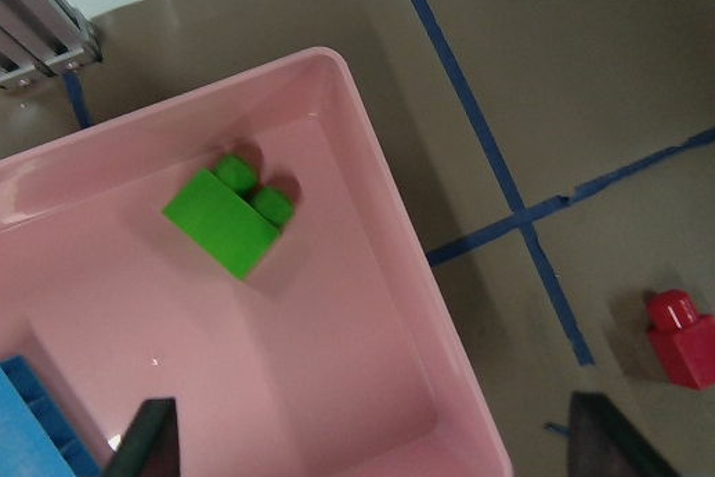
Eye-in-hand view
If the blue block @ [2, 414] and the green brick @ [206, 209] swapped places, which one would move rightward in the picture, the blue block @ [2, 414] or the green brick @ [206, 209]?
The blue block
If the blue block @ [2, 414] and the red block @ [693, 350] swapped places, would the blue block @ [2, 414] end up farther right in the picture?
Yes
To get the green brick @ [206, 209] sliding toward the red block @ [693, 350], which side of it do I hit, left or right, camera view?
Left
